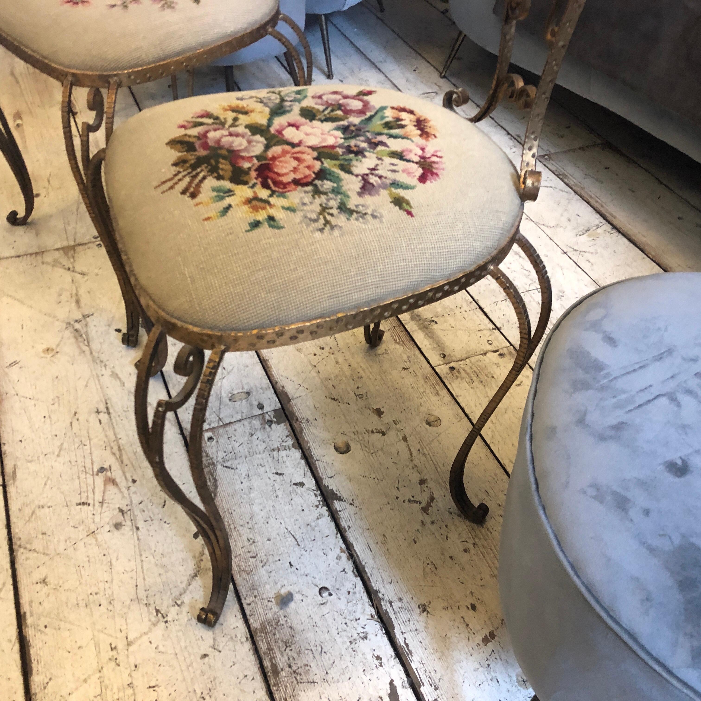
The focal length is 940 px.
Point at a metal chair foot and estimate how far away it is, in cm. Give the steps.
Position in the image: (155, 454)
Edge pixels: (160, 327), (218, 617)
Size in pixels = √((218 - 160)² + (617 - 327)²) = 296 px
Physical size ≈ 33.3 cm
Distance from the camera = focal length × physical size / size in pixels = 940 × 33.3 / 296 = 105.7 cm
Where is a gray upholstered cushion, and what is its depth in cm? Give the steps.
Position in the image: (301, 202)
Edge pixels: (113, 211), (514, 191)
Size in pixels = √((514 - 113)² + (211 - 191)²) = 401 px
Physical size ≈ 45.5 cm
Distance from the camera = focal length × physical size / size in pixels = 940 × 45.5 / 401 = 106.7 cm
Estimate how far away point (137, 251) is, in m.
1.038
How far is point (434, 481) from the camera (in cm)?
142.4
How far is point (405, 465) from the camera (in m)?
1.443
